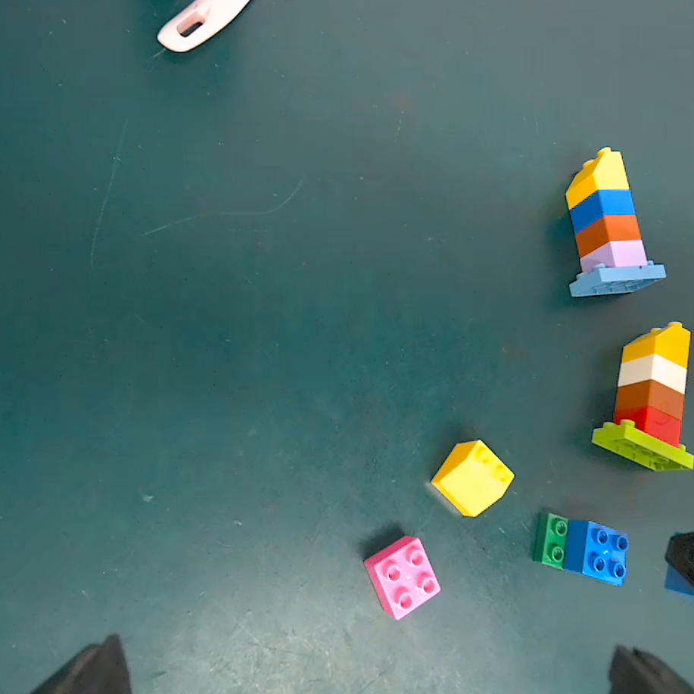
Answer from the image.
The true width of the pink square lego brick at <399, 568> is 3.3 cm.
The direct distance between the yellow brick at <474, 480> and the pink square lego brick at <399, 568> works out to 6.6 cm.
